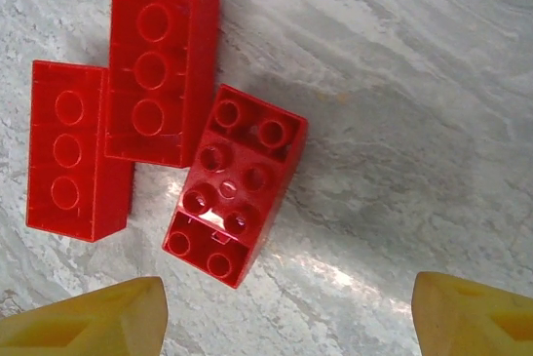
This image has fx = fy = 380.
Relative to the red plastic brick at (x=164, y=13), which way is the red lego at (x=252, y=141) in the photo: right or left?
Right.
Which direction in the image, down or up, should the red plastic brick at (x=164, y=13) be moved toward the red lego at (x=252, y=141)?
Down.
